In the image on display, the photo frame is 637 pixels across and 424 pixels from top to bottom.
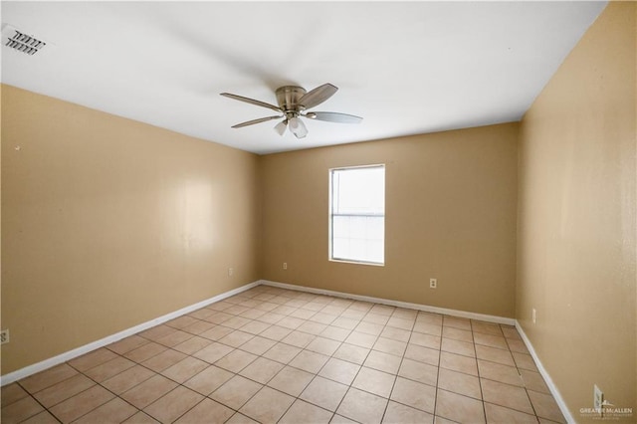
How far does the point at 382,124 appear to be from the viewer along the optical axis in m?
3.15

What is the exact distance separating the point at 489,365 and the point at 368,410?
1303 millimetres

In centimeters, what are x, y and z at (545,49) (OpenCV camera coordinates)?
(148, -106, 164)

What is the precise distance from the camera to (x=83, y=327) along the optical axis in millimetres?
2518

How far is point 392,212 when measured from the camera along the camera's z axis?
12.2ft

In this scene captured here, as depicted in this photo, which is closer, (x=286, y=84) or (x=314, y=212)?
(x=286, y=84)

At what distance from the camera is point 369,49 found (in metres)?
1.64

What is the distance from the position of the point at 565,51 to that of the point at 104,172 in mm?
4102

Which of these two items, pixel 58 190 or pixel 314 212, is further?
pixel 314 212

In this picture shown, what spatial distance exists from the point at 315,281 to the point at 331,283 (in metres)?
0.32

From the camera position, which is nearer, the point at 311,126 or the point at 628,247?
the point at 628,247

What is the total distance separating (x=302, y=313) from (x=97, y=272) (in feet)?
7.88

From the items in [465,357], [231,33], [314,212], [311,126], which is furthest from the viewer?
[314,212]

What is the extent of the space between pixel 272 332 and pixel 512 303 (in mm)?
2925

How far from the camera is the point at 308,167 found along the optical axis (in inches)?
173

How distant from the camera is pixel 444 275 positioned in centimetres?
340

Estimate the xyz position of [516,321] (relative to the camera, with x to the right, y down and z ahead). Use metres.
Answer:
(2.36, 1.32, 3.01)

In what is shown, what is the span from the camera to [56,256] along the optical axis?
2.34m

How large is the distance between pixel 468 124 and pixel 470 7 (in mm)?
2130

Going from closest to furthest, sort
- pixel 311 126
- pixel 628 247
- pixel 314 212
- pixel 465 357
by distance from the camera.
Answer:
pixel 628 247 → pixel 465 357 → pixel 311 126 → pixel 314 212

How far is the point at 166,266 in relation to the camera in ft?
10.8

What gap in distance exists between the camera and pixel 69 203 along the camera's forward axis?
244 cm

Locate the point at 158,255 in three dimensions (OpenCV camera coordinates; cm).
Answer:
(-203, 55, 319)
